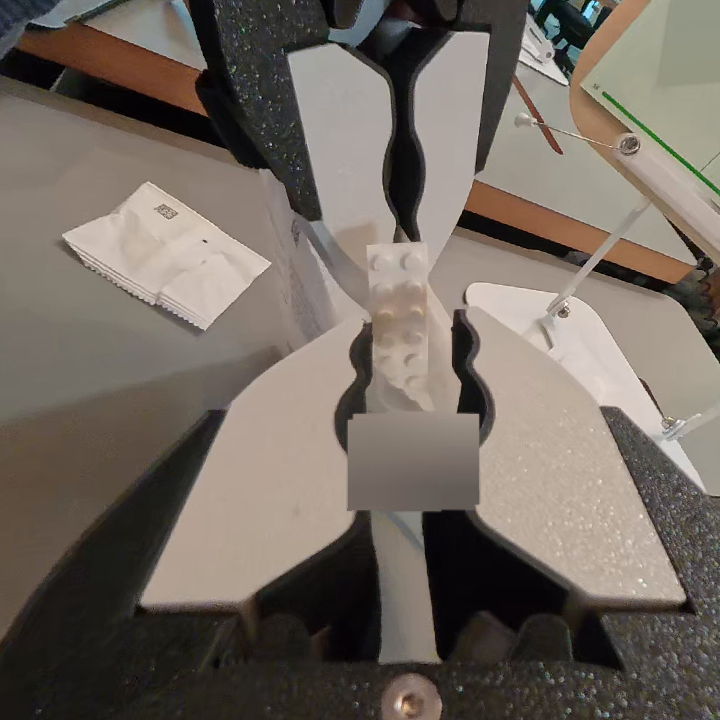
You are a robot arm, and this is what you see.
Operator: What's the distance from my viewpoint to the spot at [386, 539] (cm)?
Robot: 26 cm
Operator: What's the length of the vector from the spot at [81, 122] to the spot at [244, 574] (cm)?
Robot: 39 cm
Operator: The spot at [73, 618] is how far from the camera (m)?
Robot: 0.07 m
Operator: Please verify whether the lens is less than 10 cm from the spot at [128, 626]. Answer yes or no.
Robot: yes
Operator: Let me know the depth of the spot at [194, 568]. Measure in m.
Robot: 0.07 m
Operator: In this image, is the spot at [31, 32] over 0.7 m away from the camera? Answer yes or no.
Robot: no
